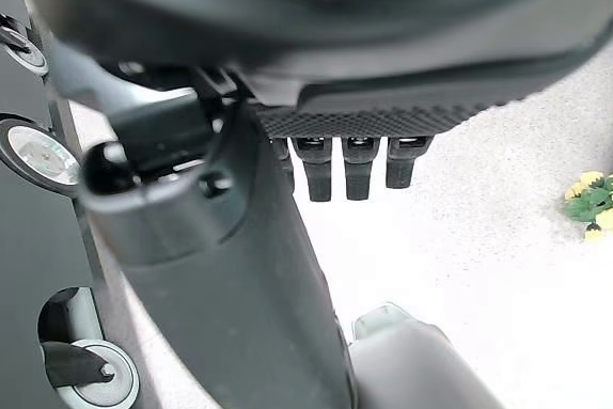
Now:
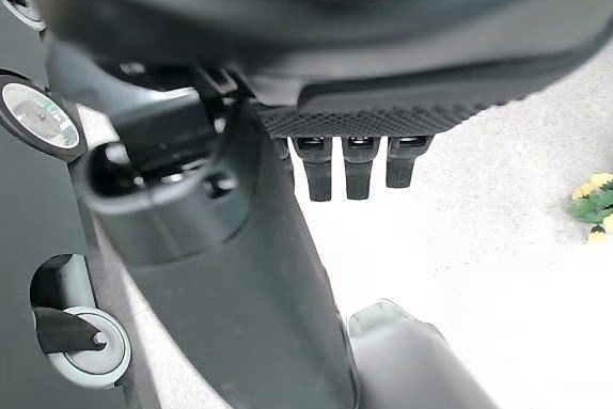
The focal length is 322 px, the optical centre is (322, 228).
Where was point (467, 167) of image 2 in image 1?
[459, 175]
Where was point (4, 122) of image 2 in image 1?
[10, 163]
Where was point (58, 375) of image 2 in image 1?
[67, 408]
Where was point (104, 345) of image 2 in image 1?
[112, 376]
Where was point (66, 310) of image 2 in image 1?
[74, 343]
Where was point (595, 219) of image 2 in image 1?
[589, 217]
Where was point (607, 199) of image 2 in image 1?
[598, 196]
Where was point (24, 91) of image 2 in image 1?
[28, 133]
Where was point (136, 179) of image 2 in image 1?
on the gripper
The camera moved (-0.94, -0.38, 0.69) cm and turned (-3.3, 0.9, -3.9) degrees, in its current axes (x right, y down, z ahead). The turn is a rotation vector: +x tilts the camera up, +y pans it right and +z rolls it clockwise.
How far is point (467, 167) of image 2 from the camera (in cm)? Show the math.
Same point in image 1: (459, 175)
Lens distortion: small
Without the rotation = (459, 175) rotated by (3.3, -0.9, 3.9) degrees = (458, 166)
Disparity in x = 458 - 467 = -9 px, too small to triangulate
Depth ~ 47.6 cm
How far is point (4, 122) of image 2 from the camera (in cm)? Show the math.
Same point in image 1: (10, 163)
Lens distortion: small
Without the rotation = (10, 163) rotated by (3.3, -0.9, 3.9) degrees = (1, 120)
Disparity in x = 1 - 4 = -3 px, too small to triangulate
Depth ~ 58.0 cm
